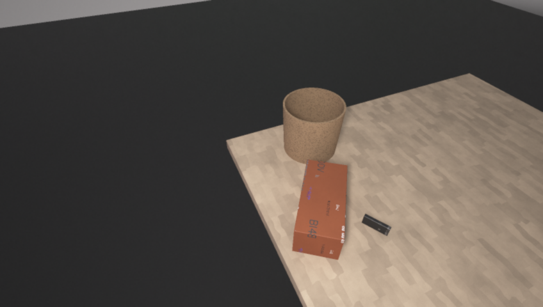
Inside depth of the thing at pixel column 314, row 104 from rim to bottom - 0.115 meters
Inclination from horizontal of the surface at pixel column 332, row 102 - 88 deg
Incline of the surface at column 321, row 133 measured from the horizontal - 88 deg
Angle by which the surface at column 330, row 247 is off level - 90 deg
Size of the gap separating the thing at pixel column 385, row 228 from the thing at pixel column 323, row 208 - 0.040 meters
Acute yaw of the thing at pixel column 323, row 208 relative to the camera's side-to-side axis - 78 deg
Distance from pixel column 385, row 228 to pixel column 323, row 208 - 0.126 meters
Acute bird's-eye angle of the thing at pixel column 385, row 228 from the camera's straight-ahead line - 54 deg
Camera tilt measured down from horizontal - 44 deg
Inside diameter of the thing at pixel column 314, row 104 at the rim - 0.128 meters
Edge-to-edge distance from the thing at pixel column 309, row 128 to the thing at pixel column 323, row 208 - 0.048 meters
